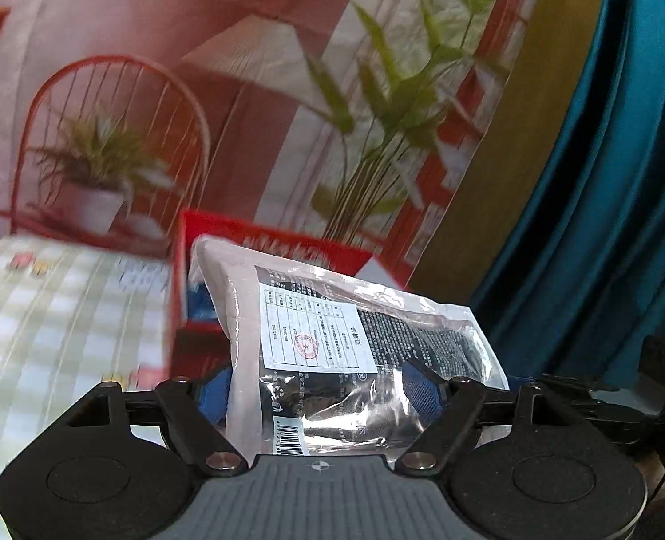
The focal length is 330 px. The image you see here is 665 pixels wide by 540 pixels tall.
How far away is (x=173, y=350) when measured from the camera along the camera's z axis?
0.712ft

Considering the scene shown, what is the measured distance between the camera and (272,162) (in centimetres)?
54.9

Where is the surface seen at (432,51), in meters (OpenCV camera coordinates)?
(0.188, -0.406, 0.497)

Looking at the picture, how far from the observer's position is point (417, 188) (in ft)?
2.112

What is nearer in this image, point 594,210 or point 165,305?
point 165,305

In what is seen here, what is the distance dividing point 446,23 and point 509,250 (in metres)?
0.573

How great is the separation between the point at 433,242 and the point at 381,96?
0.349 metres

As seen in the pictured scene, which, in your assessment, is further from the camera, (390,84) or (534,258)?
(534,258)

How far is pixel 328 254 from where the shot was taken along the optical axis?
1.588 feet

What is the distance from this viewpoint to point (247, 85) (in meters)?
0.467

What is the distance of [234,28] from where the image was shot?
1.337 ft

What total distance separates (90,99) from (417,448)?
2.054 feet

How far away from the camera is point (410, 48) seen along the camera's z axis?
0.489 m

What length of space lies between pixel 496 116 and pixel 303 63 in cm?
42.8

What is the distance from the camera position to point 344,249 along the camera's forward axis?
0.490 meters

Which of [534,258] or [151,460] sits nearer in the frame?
[151,460]

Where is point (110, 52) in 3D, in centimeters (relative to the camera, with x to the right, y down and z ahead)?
(-35.6, -36.2, 35.9)
